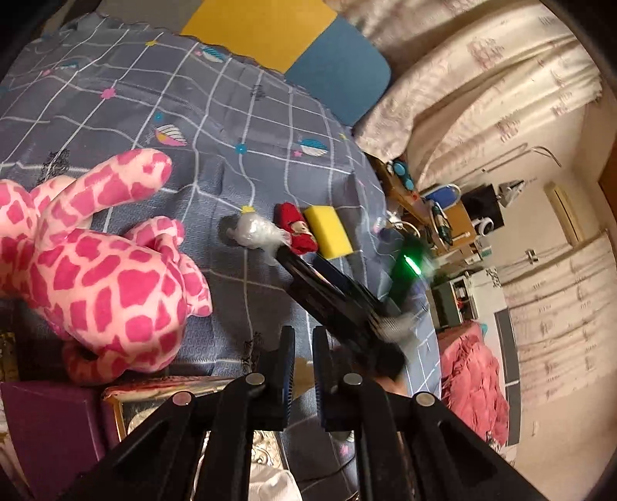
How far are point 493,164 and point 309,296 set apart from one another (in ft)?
7.259

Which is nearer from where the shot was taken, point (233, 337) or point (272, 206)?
point (233, 337)

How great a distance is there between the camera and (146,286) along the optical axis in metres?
0.110

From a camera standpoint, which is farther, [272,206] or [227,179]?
[272,206]

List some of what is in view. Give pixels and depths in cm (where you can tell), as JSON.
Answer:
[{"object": "purple box", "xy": [50, 431]}, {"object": "pink giraffe plush", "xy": [96, 265]}, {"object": "shiny foil bag", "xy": [154, 397], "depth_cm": 9.8}]

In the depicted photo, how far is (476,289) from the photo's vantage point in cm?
231.0

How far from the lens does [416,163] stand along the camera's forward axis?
0.970m

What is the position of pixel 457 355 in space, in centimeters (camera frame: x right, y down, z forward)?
(88.3, 49.4, 107.7)

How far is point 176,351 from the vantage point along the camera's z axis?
0.132 metres

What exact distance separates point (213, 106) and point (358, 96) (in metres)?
0.609

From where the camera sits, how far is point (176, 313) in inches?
4.97

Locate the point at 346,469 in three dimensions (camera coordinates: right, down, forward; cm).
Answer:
(6.9, 31.4, 26.7)

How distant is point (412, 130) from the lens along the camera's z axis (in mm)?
935

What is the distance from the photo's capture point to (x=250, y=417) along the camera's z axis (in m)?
0.063

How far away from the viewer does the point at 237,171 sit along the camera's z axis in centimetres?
38.1

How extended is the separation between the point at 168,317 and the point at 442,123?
1.234m

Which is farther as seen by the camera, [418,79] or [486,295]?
[486,295]
